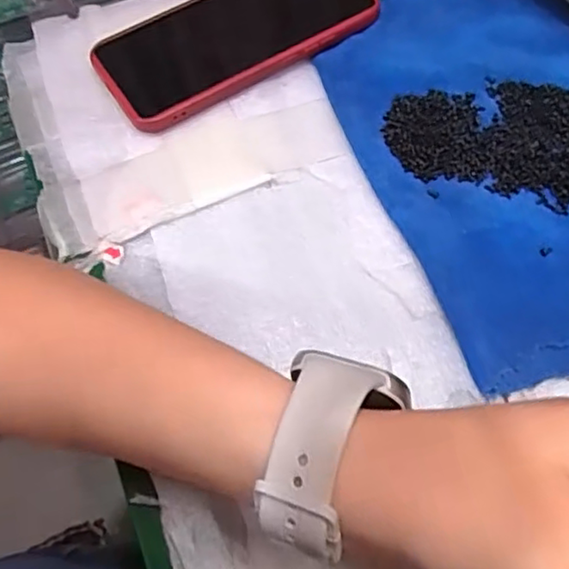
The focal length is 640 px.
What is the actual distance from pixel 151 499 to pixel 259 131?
0.621 feet

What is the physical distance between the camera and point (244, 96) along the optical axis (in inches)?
13.74

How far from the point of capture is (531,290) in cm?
29.1

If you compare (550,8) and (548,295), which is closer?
(548,295)

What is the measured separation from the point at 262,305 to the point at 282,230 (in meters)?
0.04

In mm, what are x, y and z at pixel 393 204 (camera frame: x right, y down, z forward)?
(54, -40, 313)

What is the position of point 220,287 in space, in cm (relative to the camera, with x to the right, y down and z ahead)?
(-3.0, 0.1, 30.3)

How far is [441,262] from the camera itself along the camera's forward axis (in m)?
0.30

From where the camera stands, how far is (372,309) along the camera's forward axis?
0.30 meters

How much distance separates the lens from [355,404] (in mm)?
189

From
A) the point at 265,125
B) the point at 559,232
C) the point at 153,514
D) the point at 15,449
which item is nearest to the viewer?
the point at 153,514

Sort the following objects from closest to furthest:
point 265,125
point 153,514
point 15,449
point 153,514 → point 265,125 → point 15,449

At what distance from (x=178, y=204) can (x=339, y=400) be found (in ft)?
0.54

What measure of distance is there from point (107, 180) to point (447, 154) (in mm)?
179

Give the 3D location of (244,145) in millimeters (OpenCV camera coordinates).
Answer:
(-22, -75, 336)

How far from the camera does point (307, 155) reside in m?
0.33

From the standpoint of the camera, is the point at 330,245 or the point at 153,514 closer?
the point at 153,514

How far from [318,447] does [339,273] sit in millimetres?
131

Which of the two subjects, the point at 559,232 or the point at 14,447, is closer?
the point at 559,232

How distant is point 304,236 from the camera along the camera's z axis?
12.39 inches

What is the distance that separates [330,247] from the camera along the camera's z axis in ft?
1.02

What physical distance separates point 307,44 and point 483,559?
27.8 centimetres

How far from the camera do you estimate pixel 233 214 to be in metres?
0.32
